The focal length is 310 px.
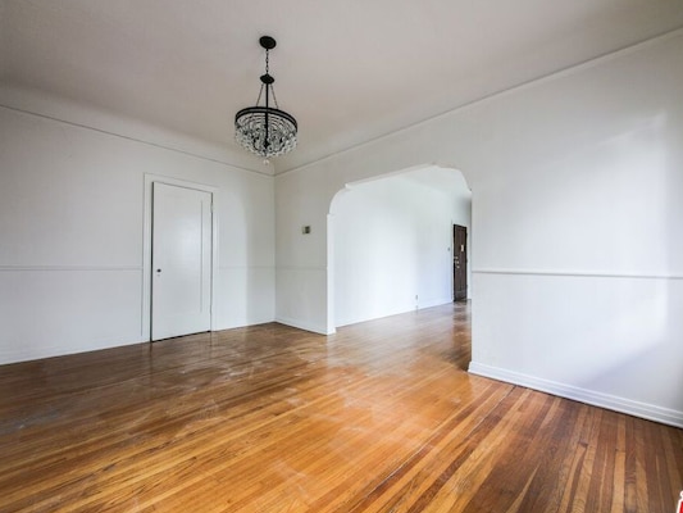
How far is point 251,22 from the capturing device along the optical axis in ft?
7.47

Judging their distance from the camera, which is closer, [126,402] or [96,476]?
[96,476]

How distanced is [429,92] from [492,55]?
25.8 inches

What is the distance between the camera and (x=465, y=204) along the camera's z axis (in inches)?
356

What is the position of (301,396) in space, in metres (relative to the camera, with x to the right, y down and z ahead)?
(-0.32, 1.12, 2.48)

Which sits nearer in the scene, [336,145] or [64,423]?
[64,423]

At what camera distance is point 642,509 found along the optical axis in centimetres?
144

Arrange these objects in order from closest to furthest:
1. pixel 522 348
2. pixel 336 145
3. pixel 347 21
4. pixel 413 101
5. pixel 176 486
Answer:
pixel 176 486
pixel 347 21
pixel 522 348
pixel 413 101
pixel 336 145

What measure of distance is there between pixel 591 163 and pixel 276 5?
8.48 ft

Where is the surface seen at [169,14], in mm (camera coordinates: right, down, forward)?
(-1217, -1703, 2187)

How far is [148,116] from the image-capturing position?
371 centimetres

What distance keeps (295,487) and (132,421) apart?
133 cm

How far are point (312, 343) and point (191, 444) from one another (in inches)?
91.6

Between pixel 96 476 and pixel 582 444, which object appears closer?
pixel 96 476

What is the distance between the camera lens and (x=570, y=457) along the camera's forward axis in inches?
70.8

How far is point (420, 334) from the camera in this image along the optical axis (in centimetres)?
461

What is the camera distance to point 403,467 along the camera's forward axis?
5.45 feet

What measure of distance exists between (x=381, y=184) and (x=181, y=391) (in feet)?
15.5

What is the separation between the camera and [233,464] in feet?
5.40

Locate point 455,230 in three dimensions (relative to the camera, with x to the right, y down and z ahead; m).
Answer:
(3.02, -0.70, 8.54)

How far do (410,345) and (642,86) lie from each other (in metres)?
3.12

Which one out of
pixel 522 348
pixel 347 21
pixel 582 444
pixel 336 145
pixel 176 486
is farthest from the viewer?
pixel 336 145

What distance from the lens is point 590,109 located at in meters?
2.53
